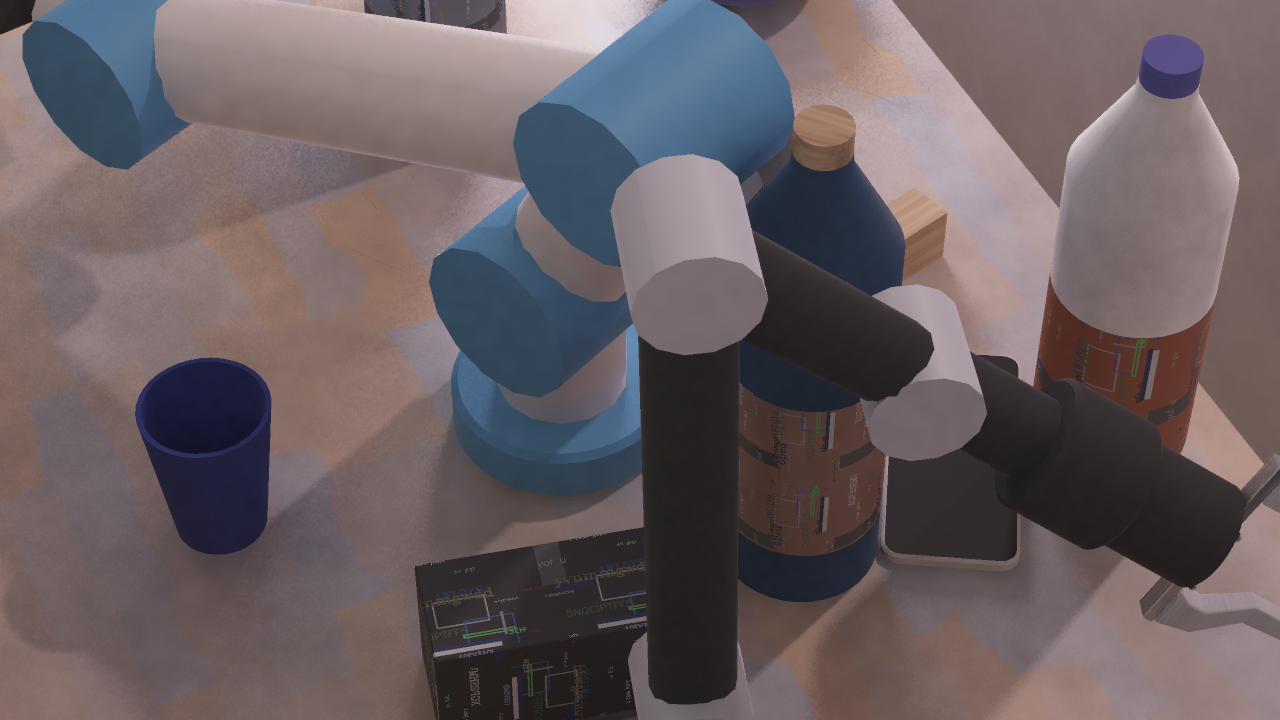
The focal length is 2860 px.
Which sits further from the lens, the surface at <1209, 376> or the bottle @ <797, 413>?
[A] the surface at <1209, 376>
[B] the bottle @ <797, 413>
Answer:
A
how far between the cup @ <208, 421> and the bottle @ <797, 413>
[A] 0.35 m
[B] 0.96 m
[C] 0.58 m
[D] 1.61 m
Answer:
A
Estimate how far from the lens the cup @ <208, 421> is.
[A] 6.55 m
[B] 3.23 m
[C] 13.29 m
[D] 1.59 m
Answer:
D
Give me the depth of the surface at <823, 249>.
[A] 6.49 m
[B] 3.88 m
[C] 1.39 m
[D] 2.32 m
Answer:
C
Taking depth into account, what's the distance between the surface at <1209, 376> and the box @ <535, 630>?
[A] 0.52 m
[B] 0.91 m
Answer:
B
